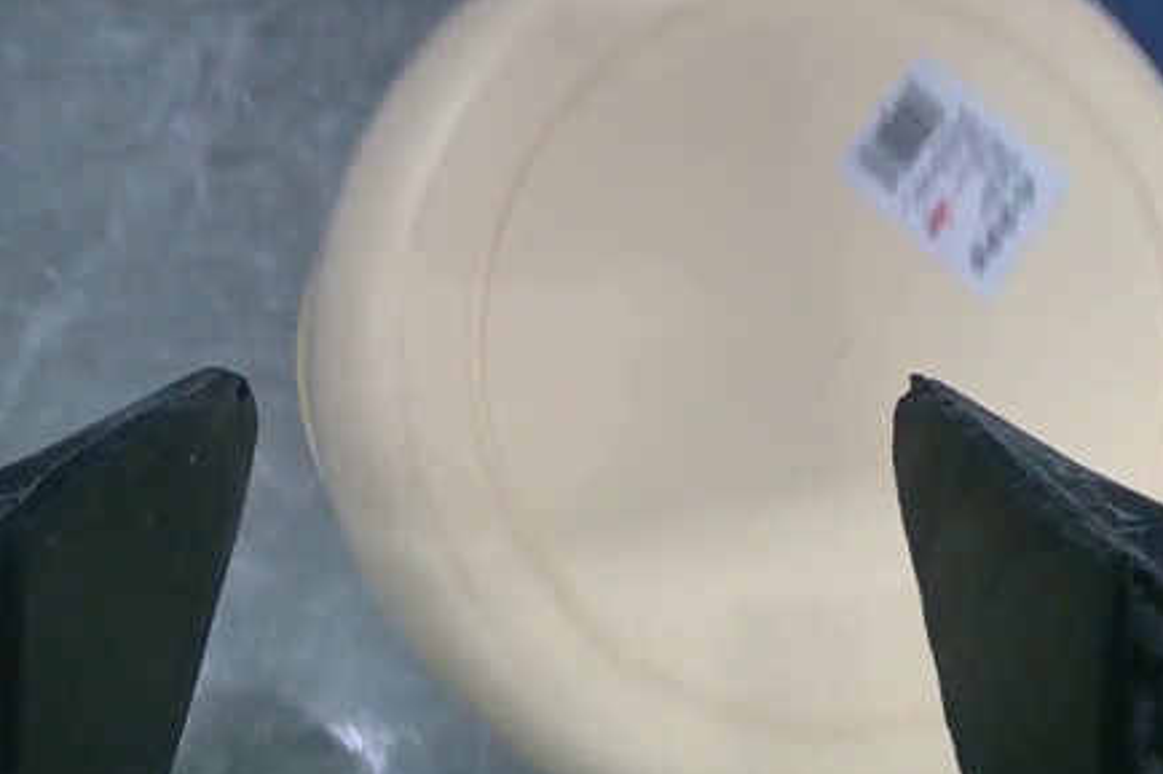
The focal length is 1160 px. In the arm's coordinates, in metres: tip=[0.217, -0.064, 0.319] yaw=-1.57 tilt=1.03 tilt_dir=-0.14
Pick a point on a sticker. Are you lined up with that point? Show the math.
Sticker: pixel (947, 170)
Spot straight below the gripper: (499, 397)
Gap right in the image ≈ 0.090 m
Gap up in the image ≈ 0.048 m
Image right, in the arm's axes = (cos(yaw), sin(yaw)) = (cos(-1.57), sin(-1.57)) = (0.001, -1.000)
Image up, in the arm's axes = (-sin(yaw), cos(yaw)) = (1.000, 0.001)
Move = gap right × image right + gap up × image up = 0.090 × (0.001, -1.000) + 0.048 × (1.000, 0.001) = (0.048, -0.090) m
New position = tip + move = (0.217, -0.064) + (0.048, -0.090) = (0.265, -0.154) m
Distance to move = √(0.048² + (-0.090)²) = 0.102 m
Lined up (within 0.02 m)? 0.102 ≥ 0.02, so no
